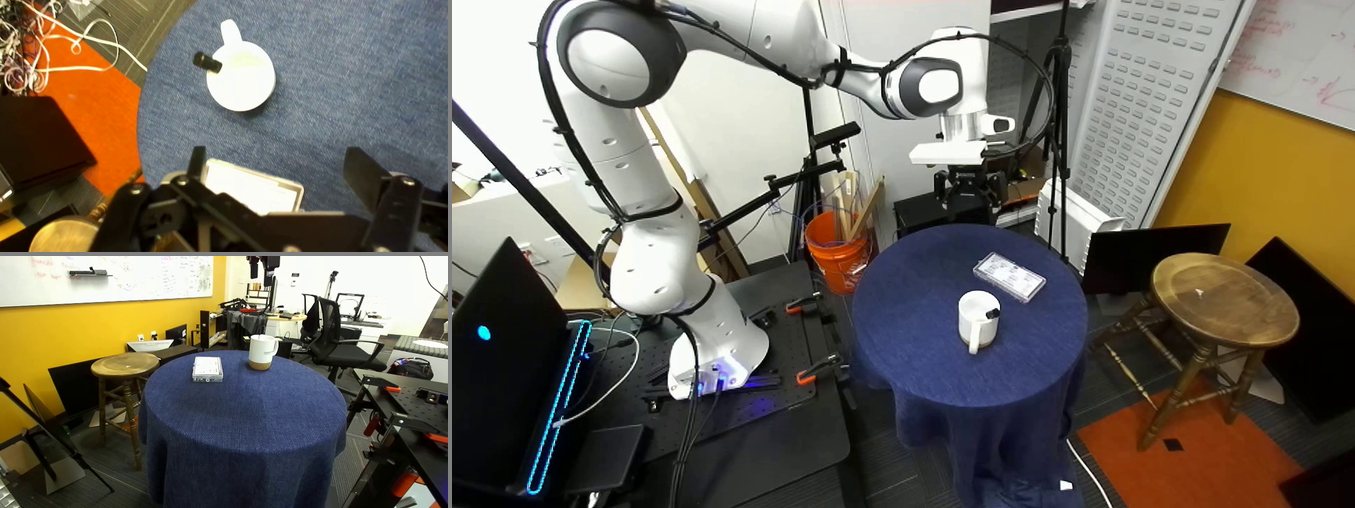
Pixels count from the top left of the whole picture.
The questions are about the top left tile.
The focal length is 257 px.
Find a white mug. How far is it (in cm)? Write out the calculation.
Pixel: (242, 84)
Edge pixels: (215, 52), (265, 100)
Apparent size = sqrt((265 - 215)^2 + (100 - 52)^2) = 69 px
Real size: about 8.9 cm
Distance = focal length * real size / apparent size = 257 * 8.9 / 69 = 33.1 cm
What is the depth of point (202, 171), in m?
0.129
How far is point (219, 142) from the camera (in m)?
0.461
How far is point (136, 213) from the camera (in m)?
0.093
